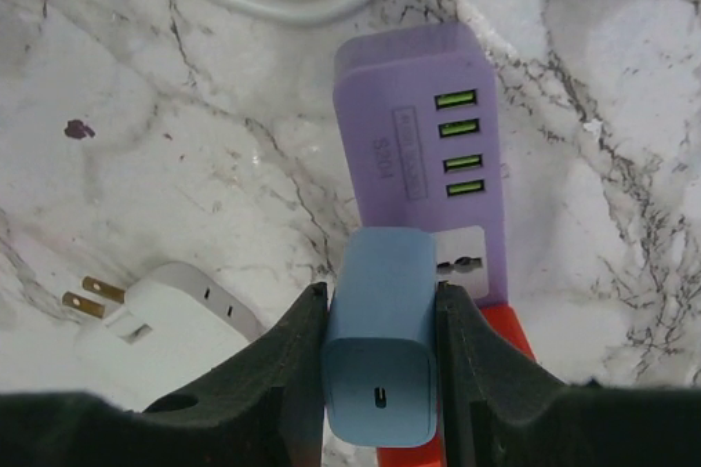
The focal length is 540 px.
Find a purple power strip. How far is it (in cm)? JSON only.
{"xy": [414, 90], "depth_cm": 16.0}
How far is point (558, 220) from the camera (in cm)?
22.9
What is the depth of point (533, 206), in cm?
22.4
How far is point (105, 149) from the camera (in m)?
0.194
